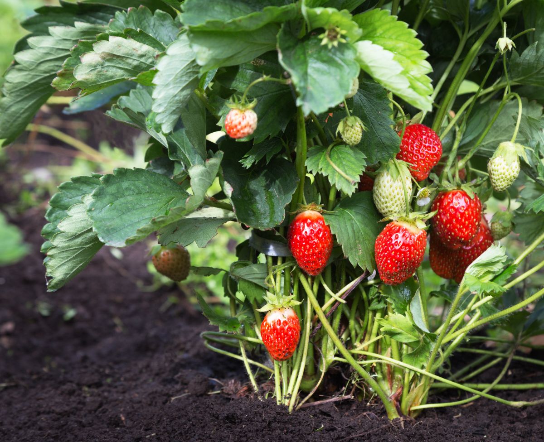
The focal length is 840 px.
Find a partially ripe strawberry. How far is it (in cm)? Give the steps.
Position in the image: (310, 241)
Endpoints: (305, 210), (315, 276)
Size in pixels = sqrt((315 - 305)**2 + (276 - 210)**2) = 67 px
True size ~ 3.9 cm
Depth = focal length * true size / size in pixels = 840 * 3.9 / 67 = 48.9 cm
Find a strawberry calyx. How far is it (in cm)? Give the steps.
Position in the image: (278, 301)
Endpoints: (257, 309), (300, 301)
Size in pixels = sqrt((300 - 257)**2 + (309 - 301)**2) = 44 px
True size ~ 2.7 cm
Depth = focal length * true size / size in pixels = 840 * 2.7 / 44 = 51.5 cm
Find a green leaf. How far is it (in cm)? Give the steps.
Position in the image: (131, 203)
Endpoints: (93, 222), (174, 182)
Size in pixels = sqrt((174 - 93)**2 + (222 - 182)**2) = 90 px
True size ~ 5.3 cm
Depth = focal length * true size / size in pixels = 840 * 5.3 / 90 = 49.5 cm
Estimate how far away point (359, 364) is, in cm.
54.9
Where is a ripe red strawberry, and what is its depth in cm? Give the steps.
Position in the image: (399, 251)
Endpoints: (387, 284), (410, 222)
Size in pixels = sqrt((410 - 387)**2 + (284 - 222)**2) = 66 px
True size ~ 3.9 cm
Depth = focal length * true size / size in pixels = 840 * 3.9 / 66 = 49.6 cm
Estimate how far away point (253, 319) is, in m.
0.563
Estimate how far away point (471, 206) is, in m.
0.514
